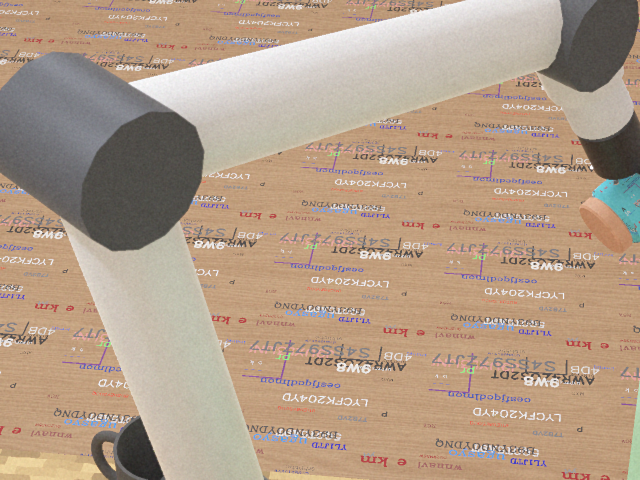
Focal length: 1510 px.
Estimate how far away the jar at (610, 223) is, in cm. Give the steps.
True size ≈ 6.7 cm
Endpoints: (610, 180), (610, 249)
Apparent size = 249 − 180 = 69 px
Distance = focal length × true size ÷ apparent size = 1510 × 6.7 ÷ 69 = 146.6 cm
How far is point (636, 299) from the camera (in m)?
2.909
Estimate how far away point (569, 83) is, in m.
1.241
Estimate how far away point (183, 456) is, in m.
1.076
